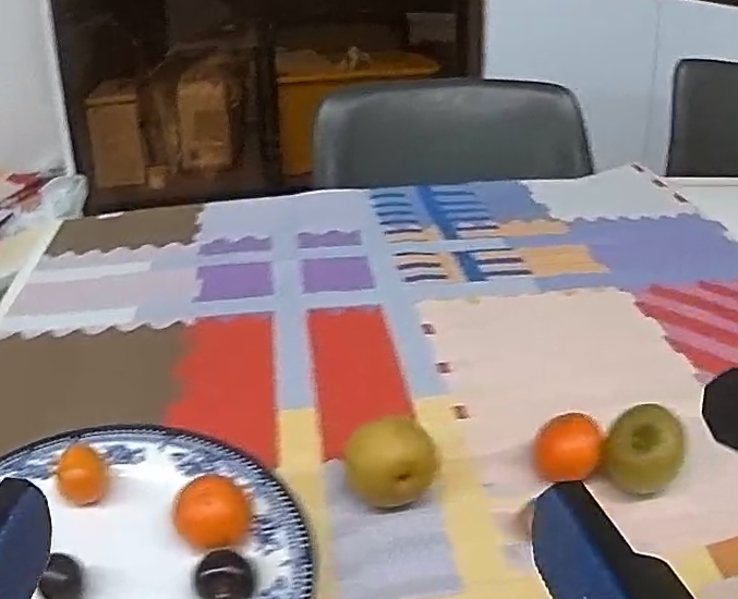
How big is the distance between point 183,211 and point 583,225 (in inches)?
17.16

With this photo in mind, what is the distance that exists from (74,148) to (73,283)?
0.837 metres

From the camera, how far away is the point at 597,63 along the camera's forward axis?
1.261m

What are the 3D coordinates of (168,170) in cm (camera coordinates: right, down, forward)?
(-44.6, -29.2, 144.0)

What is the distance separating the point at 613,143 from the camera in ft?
4.432

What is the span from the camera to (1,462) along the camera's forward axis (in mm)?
350

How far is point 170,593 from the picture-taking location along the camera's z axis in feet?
0.958

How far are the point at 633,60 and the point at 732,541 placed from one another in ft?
3.908

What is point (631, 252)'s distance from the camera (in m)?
0.636

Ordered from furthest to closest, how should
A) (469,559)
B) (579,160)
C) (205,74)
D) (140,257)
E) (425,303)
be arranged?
1. (205,74)
2. (579,160)
3. (140,257)
4. (425,303)
5. (469,559)

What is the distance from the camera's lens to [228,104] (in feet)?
4.558

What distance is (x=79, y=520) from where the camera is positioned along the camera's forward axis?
1.078ft

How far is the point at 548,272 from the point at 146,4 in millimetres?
1087

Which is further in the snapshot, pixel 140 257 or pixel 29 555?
pixel 140 257

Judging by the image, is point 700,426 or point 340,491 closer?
point 340,491

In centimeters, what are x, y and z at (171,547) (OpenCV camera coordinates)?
(-9.9, 12.8, 31.7)

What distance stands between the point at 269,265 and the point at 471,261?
18.5 cm

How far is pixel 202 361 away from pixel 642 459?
304 millimetres

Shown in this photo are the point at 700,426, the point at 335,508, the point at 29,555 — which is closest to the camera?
the point at 29,555

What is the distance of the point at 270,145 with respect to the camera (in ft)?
4.488

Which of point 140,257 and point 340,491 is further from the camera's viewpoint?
point 140,257

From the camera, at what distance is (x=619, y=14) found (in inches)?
47.76

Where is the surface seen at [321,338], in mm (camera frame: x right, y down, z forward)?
(-36, 29, 498)
